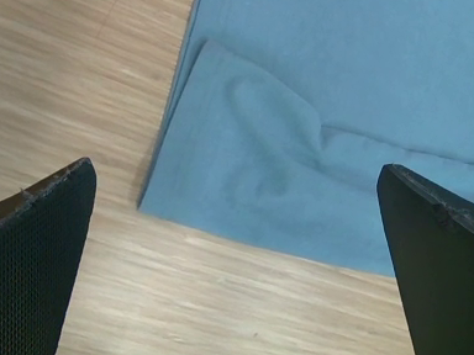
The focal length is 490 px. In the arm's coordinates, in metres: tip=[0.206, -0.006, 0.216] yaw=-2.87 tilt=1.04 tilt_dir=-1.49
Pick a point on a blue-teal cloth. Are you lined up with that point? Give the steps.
Blue-teal cloth: pixel (407, 17)
Going straight down, the gripper lands at: (155, 174)
Offset right in the image ≈ 0.215 m
Offset up in the image ≈ 0.136 m
Image right, in the arm's axes = (cos(yaw), sin(yaw)) = (cos(-2.87), sin(-2.87)) = (-0.963, -0.268)
Image up, in the arm's axes = (-sin(yaw), cos(yaw)) = (0.268, -0.963)
Move = offset right * image right + offset up * image up = 0.215 * (-0.963, -0.268) + 0.136 * (0.268, -0.963) = (-0.171, -0.189) m
New position = tip + move = (0.206, -0.006) + (-0.171, -0.189) = (0.035, -0.195) m
Length of the move = sqrt((-0.171)^2 + (-0.189)^2) = 0.255 m
Lined up (within 0.02 m)? 0.255 >= 0.02, so no
